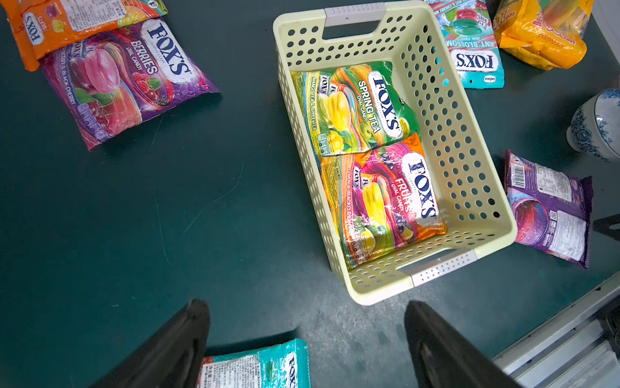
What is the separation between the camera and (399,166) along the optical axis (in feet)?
0.983

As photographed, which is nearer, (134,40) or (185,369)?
(185,369)

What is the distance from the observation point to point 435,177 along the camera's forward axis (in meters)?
0.331

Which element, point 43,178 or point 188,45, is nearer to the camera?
point 43,178

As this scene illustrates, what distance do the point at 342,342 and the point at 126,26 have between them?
45.1cm

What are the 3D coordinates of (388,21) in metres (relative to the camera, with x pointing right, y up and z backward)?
(0.102, 0.209, -0.284)

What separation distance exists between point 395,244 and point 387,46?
10.38 inches

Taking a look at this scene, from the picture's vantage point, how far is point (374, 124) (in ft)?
1.024

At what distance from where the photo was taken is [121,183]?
258 millimetres

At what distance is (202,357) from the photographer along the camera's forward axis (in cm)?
9.2

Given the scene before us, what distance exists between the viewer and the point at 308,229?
29.1 cm

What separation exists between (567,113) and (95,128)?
72.6 cm

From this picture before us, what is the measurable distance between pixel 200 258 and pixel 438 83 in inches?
14.21

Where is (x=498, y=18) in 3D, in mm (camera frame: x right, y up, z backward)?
(330, 287, -385)

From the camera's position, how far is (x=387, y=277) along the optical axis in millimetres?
229

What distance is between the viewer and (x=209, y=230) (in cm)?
26.8
